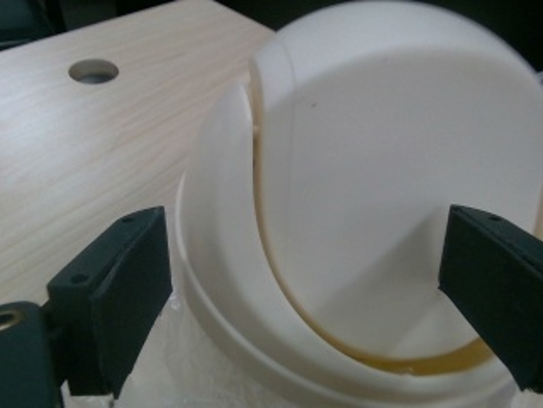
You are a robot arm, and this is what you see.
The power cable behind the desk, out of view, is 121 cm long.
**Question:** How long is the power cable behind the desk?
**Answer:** 121 cm

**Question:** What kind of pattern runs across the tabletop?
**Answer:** Light wood grain

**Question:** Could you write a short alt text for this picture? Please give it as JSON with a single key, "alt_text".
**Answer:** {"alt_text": "A rounded white plastic object between two dark gripper fingers, with a pale tabletop behind it."}

**Question:** How far would I have to move to get from the point at 194,101 to the dome located at 384,170 in a straight line in cm? Return JSON.
**Answer:** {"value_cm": 32.6}

**Question:** What's the camera depth reading for the dome located at 384,170 in cm? Return JSON.
**Answer:** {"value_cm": 9.8}

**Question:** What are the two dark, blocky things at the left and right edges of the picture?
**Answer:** Gripper fingers

**Question:** If I'm looking through this camera, how far away is the point at 467,184 in cm? Return JSON.
**Answer:** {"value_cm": 10.7}

